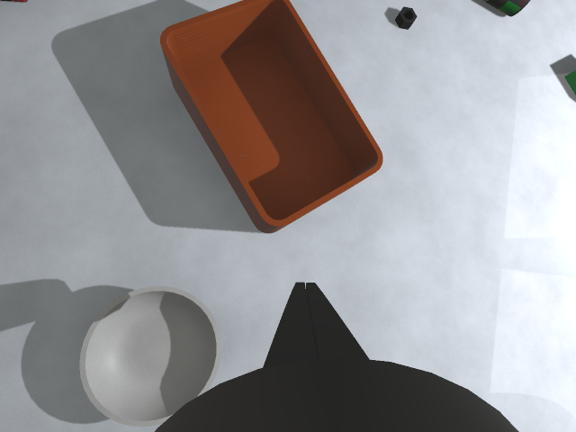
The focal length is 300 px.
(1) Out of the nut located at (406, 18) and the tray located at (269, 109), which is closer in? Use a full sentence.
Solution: Between the nut located at (406, 18) and the tray located at (269, 109), the one that comes first in depth is the tray.
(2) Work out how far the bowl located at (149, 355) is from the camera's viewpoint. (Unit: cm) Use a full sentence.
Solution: The distance between the lens and the bowl located at (149, 355) is 20.0 centimeters.
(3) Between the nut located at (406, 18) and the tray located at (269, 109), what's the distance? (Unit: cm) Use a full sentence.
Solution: The distance separating the nut located at (406, 18) and the tray located at (269, 109) is roughly 17.3 centimeters.
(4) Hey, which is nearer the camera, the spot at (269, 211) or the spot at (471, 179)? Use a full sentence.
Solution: Of the spot at (269, 211) and the spot at (471, 179), nearest the camera position is the spot at (269, 211).
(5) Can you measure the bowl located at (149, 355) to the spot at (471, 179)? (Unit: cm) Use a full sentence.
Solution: From the bowl located at (149, 355) to the spot at (471, 179) it is 30.0 centimeters.
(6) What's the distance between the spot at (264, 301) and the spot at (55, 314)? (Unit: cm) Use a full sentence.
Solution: The direct distance between the spot at (264, 301) and the spot at (55, 314) works out to 13.7 centimeters.
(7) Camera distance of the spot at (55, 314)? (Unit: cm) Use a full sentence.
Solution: Judging by eye, the spot at (55, 314) is 19.6 centimeters from the camera.
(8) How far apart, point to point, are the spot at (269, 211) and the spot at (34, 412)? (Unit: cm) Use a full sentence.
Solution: The distance separating the spot at (269, 211) and the spot at (34, 412) is roughly 19.5 centimeters.
